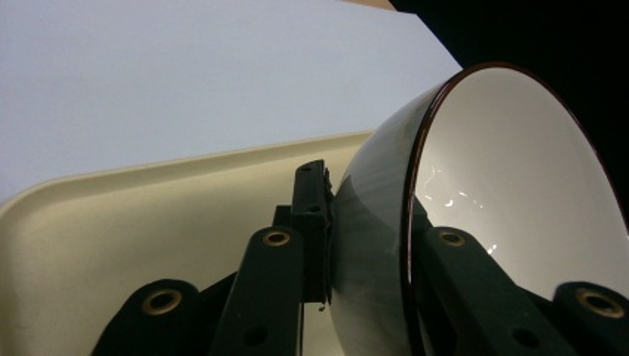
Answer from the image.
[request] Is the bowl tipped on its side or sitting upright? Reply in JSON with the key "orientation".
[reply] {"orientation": "tipped on its side"}
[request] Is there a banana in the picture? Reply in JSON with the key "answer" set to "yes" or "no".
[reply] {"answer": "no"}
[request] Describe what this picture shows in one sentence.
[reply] A black robotic gripper holds a glossy white bowl with a dark brown rim over a cream-coloured tray, with a white surface behind it.
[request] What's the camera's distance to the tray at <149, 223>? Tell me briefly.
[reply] 7.0 inches or so.
